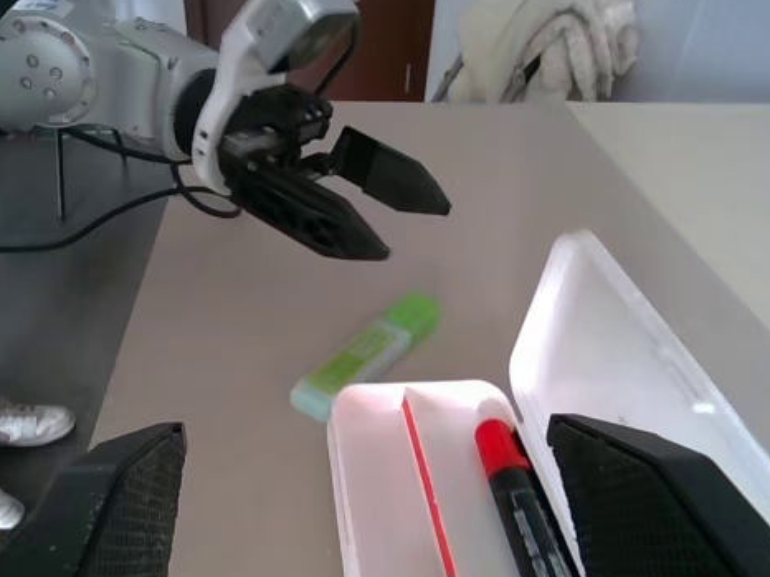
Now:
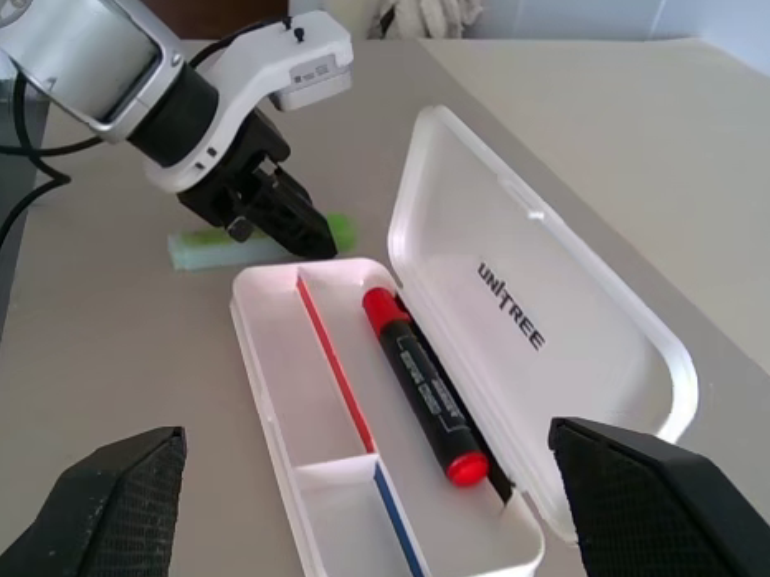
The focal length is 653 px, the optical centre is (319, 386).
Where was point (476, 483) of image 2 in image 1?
out of view
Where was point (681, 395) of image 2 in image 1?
out of view
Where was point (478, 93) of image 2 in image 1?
[628, 169]
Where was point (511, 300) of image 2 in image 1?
hidden
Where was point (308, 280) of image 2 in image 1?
[415, 401]
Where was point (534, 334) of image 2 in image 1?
hidden
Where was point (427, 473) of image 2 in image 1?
out of view
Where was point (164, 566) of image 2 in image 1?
on the gripper
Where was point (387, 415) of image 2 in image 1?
out of view
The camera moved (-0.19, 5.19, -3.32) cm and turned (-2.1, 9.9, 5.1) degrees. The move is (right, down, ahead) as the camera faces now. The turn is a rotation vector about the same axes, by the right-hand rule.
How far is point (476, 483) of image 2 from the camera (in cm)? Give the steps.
In image 1: out of view, so can't triangulate
Depth by eye ≈ 27.7 cm
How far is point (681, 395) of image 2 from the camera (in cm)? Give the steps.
In image 1: out of view, so can't triangulate
Depth by eye ≈ 18.0 cm
